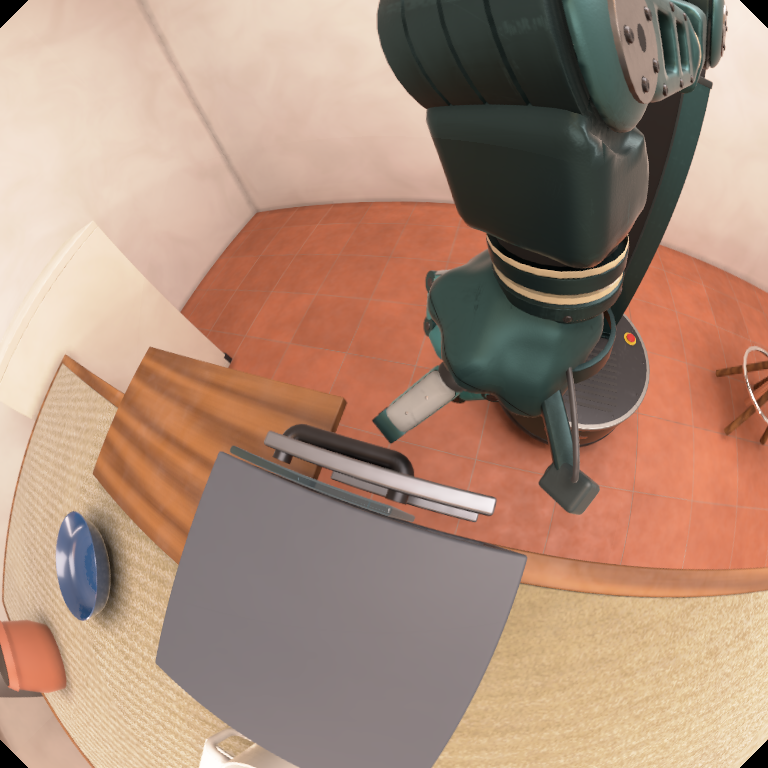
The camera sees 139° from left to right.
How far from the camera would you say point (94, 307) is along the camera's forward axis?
72.6 cm

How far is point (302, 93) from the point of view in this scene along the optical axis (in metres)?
1.178

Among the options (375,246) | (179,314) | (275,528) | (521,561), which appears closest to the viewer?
(521,561)

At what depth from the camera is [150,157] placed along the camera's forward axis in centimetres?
116.9

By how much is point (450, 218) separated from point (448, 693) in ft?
6.164

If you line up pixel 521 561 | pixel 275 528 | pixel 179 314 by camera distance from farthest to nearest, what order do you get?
pixel 179 314 → pixel 275 528 → pixel 521 561

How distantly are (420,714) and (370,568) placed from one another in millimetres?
83

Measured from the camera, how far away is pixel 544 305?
10.5 cm

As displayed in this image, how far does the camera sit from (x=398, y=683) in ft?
0.322

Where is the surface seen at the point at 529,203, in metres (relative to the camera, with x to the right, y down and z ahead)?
(0.040, -0.050, 0.070)

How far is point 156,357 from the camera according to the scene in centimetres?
44.4

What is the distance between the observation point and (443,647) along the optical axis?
104mm

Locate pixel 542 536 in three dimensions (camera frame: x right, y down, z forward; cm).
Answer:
(50.3, 48.4, 83.5)

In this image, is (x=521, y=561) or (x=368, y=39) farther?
(x=368, y=39)

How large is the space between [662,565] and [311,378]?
5.099 feet

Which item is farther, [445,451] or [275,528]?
[445,451]

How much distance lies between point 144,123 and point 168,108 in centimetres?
21.2

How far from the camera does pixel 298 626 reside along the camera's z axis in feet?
0.390

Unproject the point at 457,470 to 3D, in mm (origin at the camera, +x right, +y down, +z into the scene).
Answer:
(243, 286, 999)

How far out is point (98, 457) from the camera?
38.1 centimetres

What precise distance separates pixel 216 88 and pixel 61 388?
194.6cm

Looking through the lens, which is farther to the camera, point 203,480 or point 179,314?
point 179,314

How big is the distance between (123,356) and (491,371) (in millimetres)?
1257
